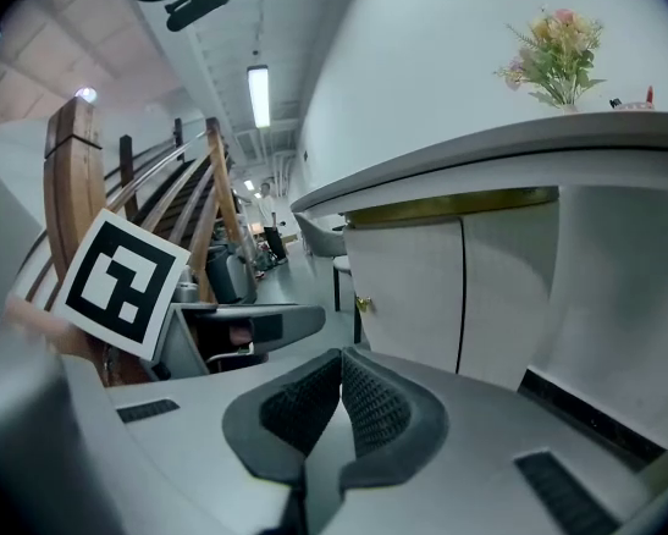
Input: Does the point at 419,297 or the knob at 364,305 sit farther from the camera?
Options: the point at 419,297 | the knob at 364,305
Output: the knob at 364,305
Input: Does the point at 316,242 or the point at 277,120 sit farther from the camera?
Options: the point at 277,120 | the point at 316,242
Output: the point at 277,120
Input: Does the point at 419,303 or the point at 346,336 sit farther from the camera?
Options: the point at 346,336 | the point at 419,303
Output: the point at 346,336
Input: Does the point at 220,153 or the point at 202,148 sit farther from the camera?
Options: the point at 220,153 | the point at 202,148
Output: the point at 202,148
